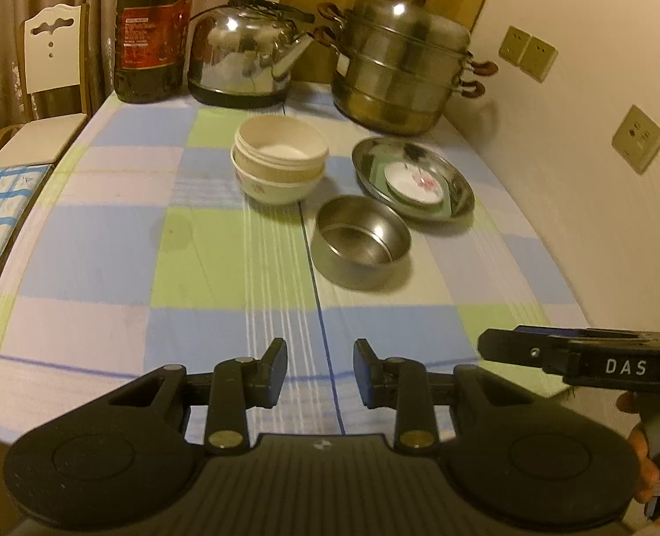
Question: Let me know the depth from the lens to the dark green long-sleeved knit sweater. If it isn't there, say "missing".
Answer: missing

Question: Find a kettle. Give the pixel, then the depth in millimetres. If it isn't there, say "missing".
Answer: <243, 55>, 500 mm

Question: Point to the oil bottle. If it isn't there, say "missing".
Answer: <151, 41>

